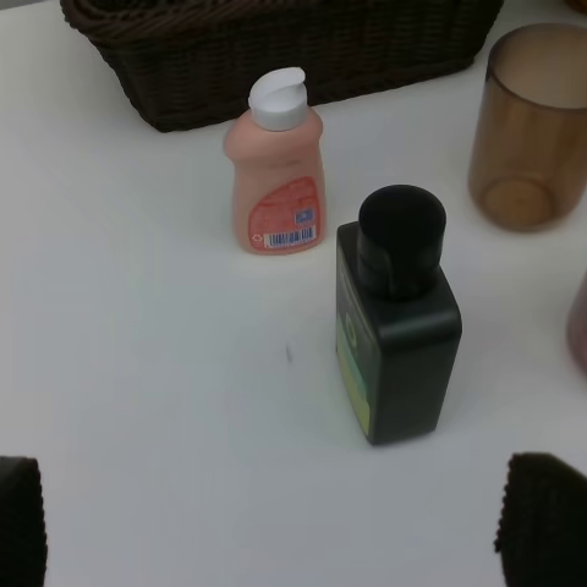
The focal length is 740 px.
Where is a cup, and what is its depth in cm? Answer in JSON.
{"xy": [558, 78], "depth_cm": 41.1}
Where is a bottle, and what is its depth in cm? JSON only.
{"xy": [398, 311], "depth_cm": 28.9}
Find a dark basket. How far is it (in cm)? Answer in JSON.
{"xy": [188, 60], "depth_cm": 46.6}
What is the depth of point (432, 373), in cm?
31.0
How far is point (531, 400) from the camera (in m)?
0.388
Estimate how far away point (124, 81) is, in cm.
48.8
